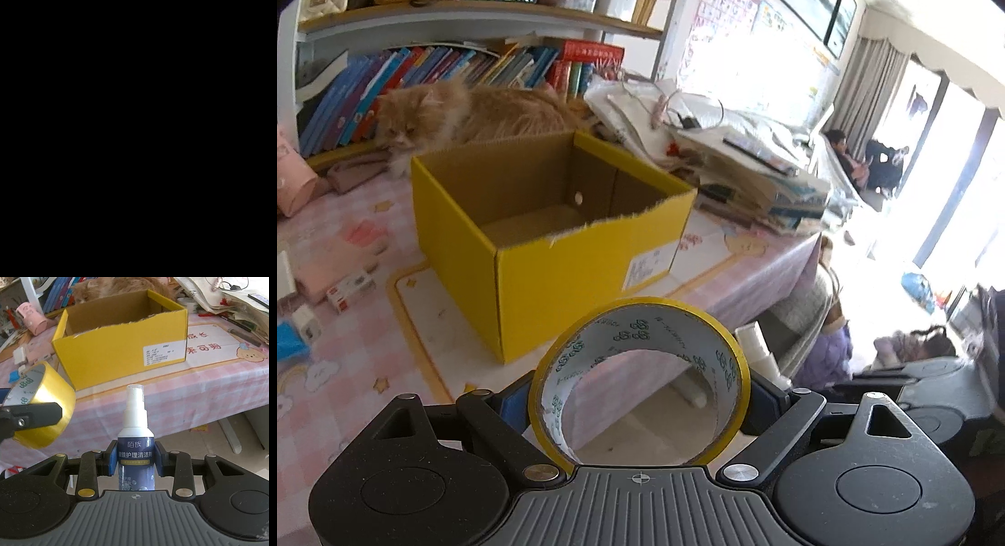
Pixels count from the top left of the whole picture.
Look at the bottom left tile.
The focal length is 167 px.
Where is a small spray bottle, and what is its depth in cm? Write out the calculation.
Position in the image: (136, 448)
Opposite edges: (117, 437), (154, 437)
Size in the image = 154 - 117 = 37 px
True size ≈ 2.7 cm
Distance = focal length × true size / size in the image = 167 × 2.7 / 37 = 12.2 cm
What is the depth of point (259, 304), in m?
0.33
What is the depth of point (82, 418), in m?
0.30
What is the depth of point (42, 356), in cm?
42.4
